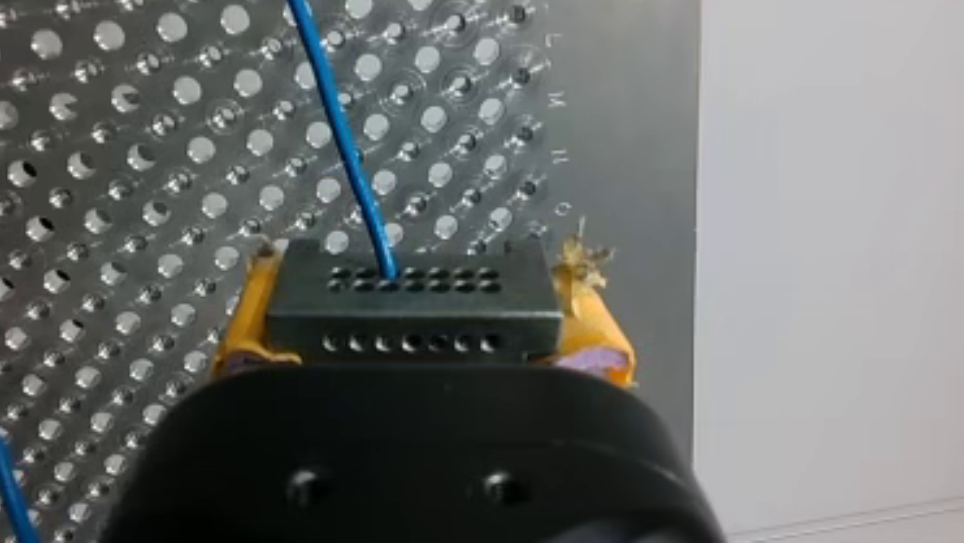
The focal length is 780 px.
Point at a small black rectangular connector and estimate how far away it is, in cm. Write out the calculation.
Pixel: (469, 305)
Endpoints: (271, 302), (557, 302)
Size in the image = 557 − 271 = 286 px
Physical size ≈ 4.1 cm
Distance from the camera = focal length × physical size ÷ size in the image = 780 × 4.1 ÷ 286 = 11.2 cm
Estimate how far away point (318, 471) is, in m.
0.075
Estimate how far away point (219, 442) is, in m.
0.079
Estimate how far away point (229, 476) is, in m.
0.075
